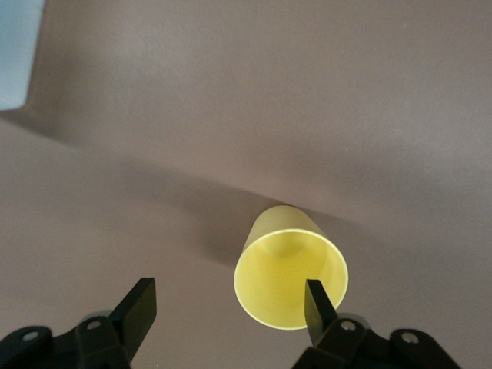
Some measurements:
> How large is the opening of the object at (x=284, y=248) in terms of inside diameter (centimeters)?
7 centimetres
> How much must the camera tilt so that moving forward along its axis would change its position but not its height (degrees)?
76 deg
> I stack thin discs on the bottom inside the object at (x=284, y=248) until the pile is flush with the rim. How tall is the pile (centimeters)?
8 centimetres
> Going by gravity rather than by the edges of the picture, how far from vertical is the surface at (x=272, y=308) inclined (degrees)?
12 deg
